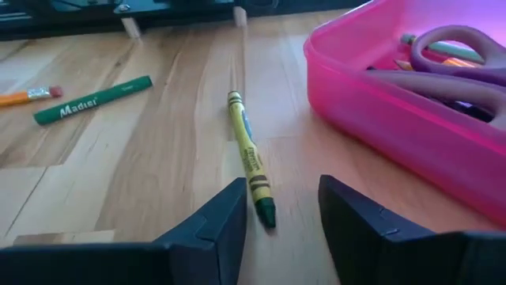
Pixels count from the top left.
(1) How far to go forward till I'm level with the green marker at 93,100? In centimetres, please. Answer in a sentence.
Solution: Along the gripper's pointing direction, the green marker at 93,100 lies ahead of the fingertips by 7.2 centimetres.
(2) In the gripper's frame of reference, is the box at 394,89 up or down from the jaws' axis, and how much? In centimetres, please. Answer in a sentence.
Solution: The up/down offset of the box at 394,89 from the tool axis, in gripper coordinates, is 4.0 centimetres up.
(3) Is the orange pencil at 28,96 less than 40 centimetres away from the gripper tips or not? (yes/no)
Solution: Yes.
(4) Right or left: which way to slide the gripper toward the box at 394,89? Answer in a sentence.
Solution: In this image, the box at 394,89 sits on the gripper's right.
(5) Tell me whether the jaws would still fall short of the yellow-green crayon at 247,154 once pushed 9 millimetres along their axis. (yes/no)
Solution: Yes.
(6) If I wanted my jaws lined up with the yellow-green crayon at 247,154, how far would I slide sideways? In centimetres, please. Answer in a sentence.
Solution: Measured left/right from the fingertips, the yellow-green crayon at 247,154 sits 1.5 centimetres to the left.
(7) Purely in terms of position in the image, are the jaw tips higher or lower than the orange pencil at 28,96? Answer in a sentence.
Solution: The jaw tips are lower in the image.
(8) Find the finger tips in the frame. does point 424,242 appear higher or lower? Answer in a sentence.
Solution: In the frame, point 424,242 appears lower than the finger tips.
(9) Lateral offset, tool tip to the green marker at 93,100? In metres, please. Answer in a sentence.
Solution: To be in line with the green marker at 93,100, the fingertips should slide 0.118 metres to the left.
